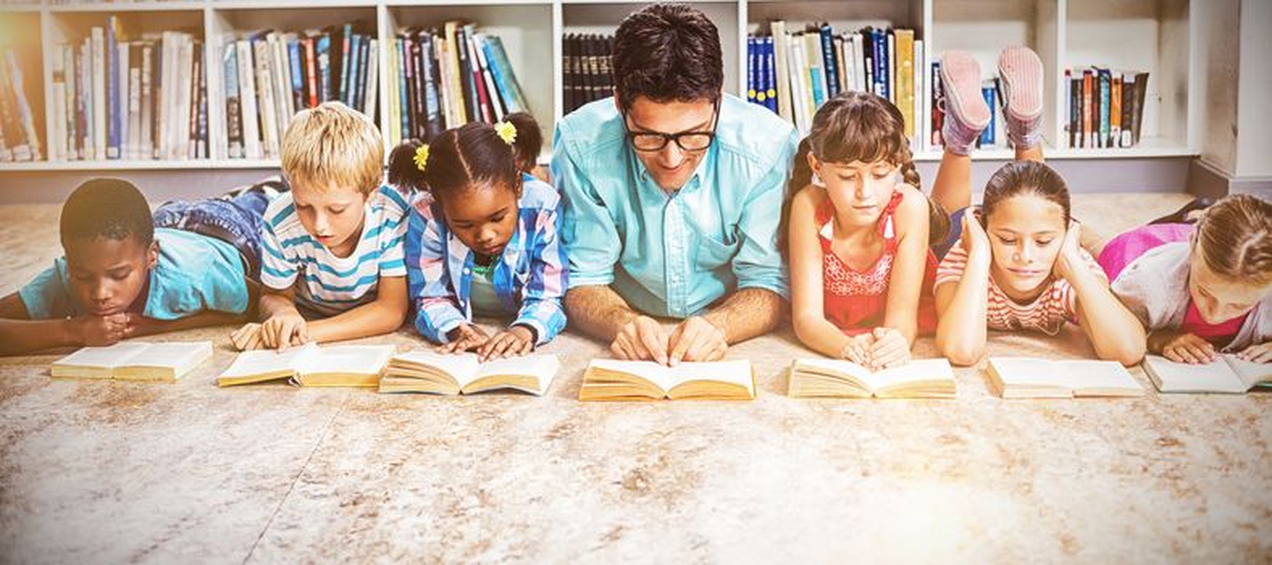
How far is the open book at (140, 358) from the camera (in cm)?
237.9
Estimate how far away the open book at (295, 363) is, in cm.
232.8
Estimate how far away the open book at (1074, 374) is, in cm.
215.2
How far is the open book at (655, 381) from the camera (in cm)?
218.4
